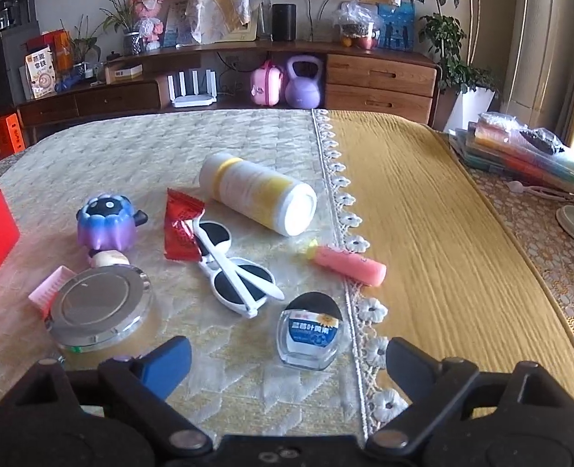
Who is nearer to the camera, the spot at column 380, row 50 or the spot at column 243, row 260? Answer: the spot at column 243, row 260
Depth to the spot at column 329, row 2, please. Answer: 1499 millimetres
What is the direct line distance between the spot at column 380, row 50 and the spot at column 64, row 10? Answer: 2009 millimetres
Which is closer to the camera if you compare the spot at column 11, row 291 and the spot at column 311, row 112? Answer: the spot at column 11, row 291
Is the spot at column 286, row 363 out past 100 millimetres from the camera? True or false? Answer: true
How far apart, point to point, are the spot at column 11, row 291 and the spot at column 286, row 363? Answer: 244 millimetres
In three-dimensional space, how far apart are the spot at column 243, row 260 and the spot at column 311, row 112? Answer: 377 millimetres
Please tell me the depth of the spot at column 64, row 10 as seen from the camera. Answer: 1553 millimetres
